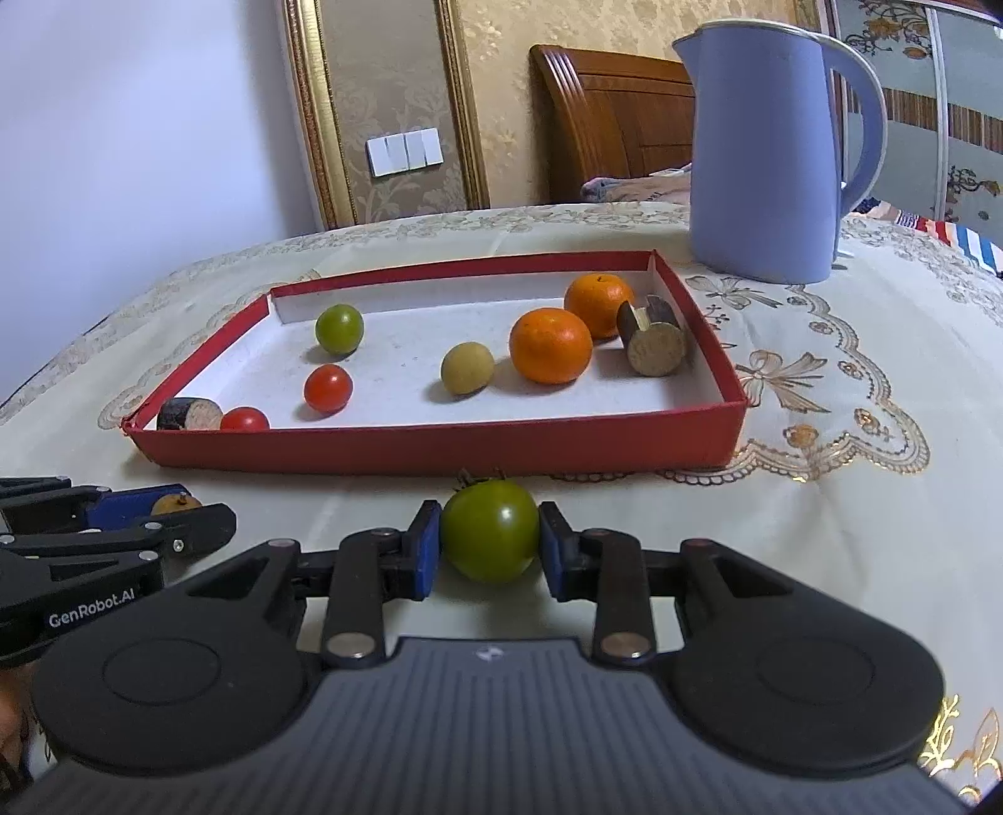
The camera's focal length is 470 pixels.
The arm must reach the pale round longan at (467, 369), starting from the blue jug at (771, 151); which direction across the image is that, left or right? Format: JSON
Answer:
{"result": "left"}
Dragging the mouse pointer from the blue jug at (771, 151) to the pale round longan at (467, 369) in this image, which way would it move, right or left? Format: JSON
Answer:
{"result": "left"}
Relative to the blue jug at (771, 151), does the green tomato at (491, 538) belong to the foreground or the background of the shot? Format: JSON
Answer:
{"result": "the foreground"}
